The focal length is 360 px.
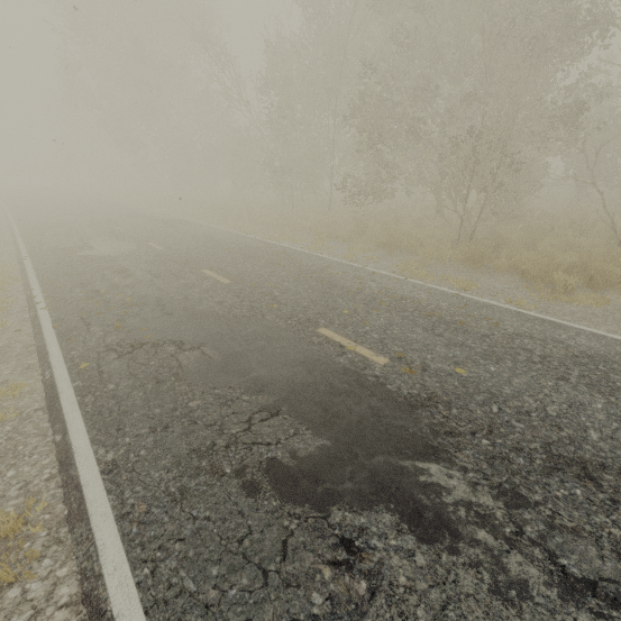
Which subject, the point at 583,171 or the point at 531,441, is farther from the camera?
the point at 583,171

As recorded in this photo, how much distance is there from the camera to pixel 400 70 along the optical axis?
15177 millimetres

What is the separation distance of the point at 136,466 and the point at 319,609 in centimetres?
226

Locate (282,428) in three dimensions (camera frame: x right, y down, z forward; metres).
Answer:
(-0.30, 1.31, 3.95)

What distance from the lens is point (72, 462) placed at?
3.79 metres

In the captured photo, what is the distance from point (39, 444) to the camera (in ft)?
13.8

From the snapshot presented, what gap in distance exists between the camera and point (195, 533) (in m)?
2.91

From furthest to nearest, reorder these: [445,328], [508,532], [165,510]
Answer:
[445,328], [165,510], [508,532]

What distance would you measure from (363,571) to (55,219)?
23.9 m

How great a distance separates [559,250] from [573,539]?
35.3ft

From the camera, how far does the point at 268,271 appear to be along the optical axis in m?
9.58

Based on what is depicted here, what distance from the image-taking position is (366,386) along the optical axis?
456 cm

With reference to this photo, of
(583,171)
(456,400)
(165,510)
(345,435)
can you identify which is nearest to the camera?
(165,510)

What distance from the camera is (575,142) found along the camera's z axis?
12636mm

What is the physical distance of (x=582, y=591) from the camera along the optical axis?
2.31 metres

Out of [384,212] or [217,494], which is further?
[384,212]

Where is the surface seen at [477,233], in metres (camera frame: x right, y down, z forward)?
(6.13, -2.81, 13.02)

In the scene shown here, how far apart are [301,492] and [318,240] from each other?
11533mm

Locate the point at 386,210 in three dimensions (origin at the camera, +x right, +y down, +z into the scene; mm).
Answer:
(3989, -5148, 18655)

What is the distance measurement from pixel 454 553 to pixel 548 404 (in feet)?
7.76

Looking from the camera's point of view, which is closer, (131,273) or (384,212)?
(131,273)
